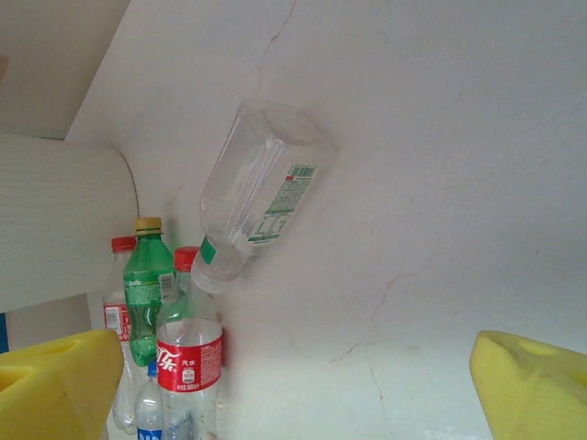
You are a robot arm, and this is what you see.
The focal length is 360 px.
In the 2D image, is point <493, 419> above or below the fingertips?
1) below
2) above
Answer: 1) below
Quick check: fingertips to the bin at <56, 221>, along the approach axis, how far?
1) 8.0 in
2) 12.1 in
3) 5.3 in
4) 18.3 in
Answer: 2) 12.1 in
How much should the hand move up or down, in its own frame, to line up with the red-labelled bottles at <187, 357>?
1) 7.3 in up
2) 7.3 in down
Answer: 2) 7.3 in down
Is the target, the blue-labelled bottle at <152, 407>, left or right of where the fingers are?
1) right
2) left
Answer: 2) left
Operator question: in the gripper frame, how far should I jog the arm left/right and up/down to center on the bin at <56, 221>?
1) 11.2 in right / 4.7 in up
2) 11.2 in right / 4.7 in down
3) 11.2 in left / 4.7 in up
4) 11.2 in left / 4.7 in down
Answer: 4) 11.2 in left / 4.7 in down
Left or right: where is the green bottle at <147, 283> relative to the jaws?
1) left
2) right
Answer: 1) left
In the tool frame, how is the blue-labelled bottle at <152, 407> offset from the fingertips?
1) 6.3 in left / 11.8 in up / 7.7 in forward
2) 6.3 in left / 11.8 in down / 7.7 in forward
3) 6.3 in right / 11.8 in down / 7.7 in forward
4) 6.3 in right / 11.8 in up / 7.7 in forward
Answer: 2) 6.3 in left / 11.8 in down / 7.7 in forward
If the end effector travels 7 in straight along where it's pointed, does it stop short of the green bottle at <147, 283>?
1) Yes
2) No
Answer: 1) Yes
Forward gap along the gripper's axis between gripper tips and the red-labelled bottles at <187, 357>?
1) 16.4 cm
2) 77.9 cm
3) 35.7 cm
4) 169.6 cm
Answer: 1) 16.4 cm
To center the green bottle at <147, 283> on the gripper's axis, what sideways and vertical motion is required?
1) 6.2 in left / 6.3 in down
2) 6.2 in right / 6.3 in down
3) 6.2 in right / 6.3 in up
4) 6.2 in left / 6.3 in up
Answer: 1) 6.2 in left / 6.3 in down
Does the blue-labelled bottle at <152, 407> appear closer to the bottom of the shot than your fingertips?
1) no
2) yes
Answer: 2) yes
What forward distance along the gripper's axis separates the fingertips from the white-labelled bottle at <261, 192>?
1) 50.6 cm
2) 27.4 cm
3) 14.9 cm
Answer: 3) 14.9 cm
